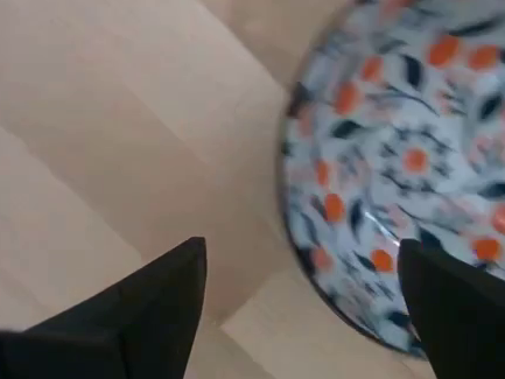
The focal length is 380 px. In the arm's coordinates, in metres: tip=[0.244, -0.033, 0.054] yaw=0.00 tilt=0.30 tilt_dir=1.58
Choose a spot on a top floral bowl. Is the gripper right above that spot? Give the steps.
Top floral bowl: pixel (464, 145)
Going straight down, the gripper lands at: (296, 235)
Gap right in the picture ~ 0.067 m
Gap up in the picture ~ 0.039 m
Picture right, in the arm's axes = (cos(yaw), sin(yaw)) = (cos(0.00), sin(0.00)) = (1.000, 0.000)
Picture up, in the arm's axes = (-sin(yaw), cos(yaw)) = (0.000, 1.000)
Move = gap right * picture right + gap up * picture up = 0.067 * (1.000, 0.000) + 0.039 * (0.000, 1.000) = (0.067, 0.039) m
Target = tip + move = (0.244, -0.033) + (0.067, 0.039) = (0.311, 0.006) m
Distance to move = sqrt(0.067**2 + 0.039**2) = 0.078 m
Lined up (within 0.02 m)? 0.078 >= 0.02, so no
